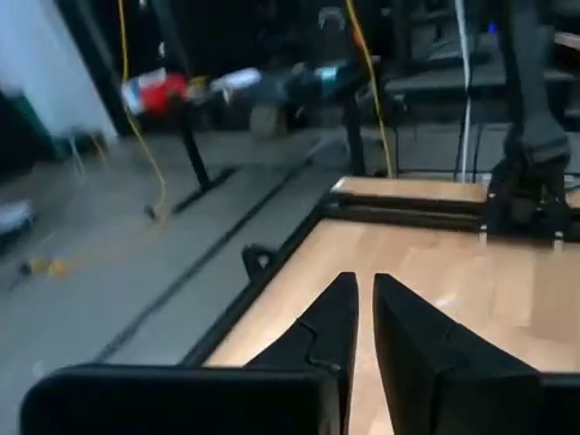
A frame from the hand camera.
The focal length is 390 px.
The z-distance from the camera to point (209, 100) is 2.43 metres.
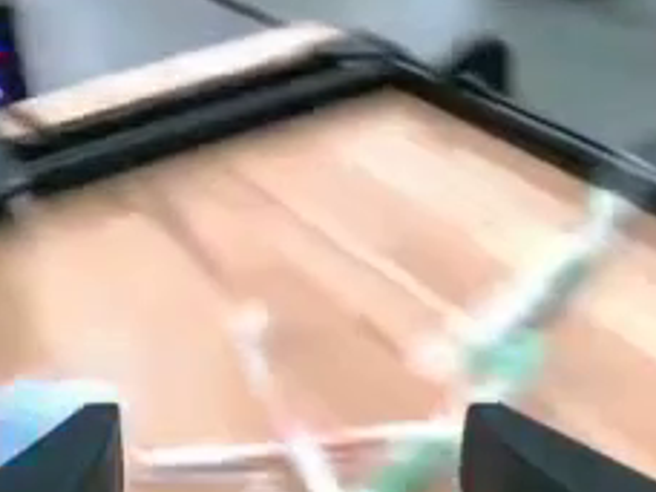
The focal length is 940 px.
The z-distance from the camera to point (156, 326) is 0.49 metres.
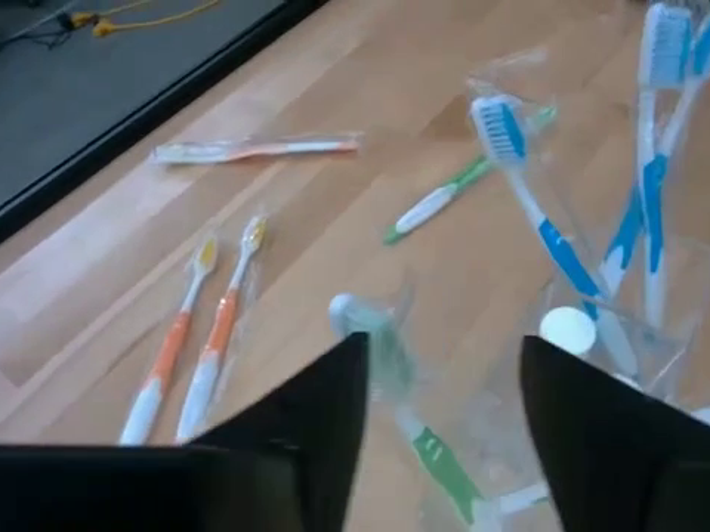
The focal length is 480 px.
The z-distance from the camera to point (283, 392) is 0.08 metres.
